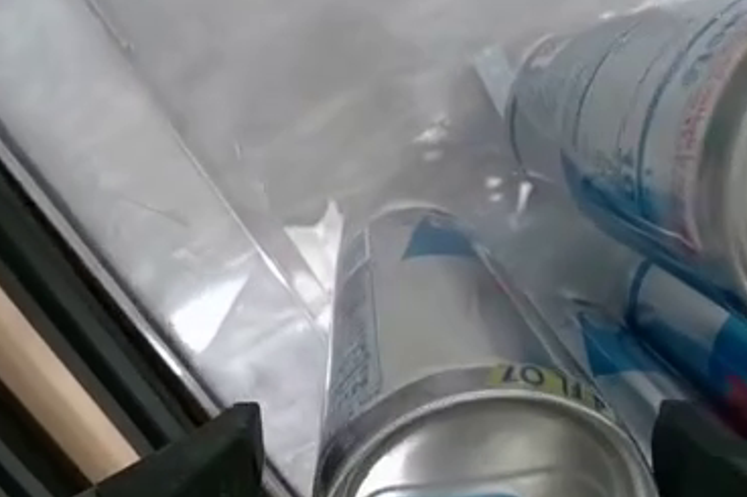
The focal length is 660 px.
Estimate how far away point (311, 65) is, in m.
0.20
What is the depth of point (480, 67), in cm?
20.7
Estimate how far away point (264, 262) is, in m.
0.23
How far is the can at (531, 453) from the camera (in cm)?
9.9
